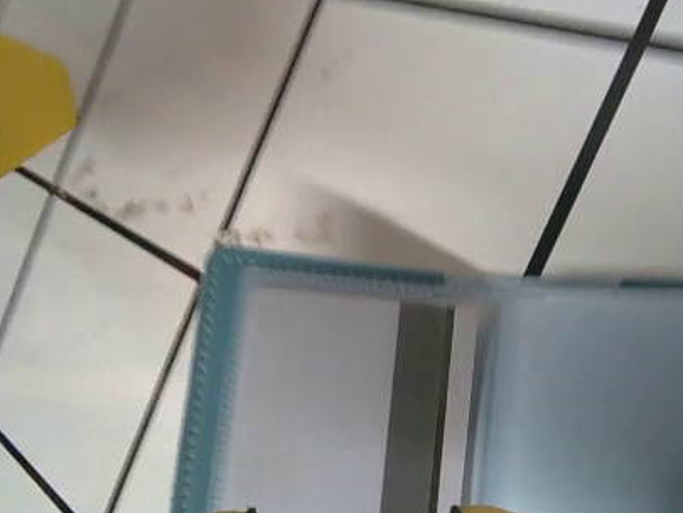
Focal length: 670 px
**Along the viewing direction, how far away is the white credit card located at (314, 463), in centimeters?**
15.0 centimeters

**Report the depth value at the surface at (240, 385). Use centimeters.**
15.4 centimeters

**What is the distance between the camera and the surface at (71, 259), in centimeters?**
26.1 centimeters

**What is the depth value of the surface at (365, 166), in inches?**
7.5 inches

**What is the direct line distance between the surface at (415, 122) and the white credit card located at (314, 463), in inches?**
3.7 inches

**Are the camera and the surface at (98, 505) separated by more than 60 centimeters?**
no

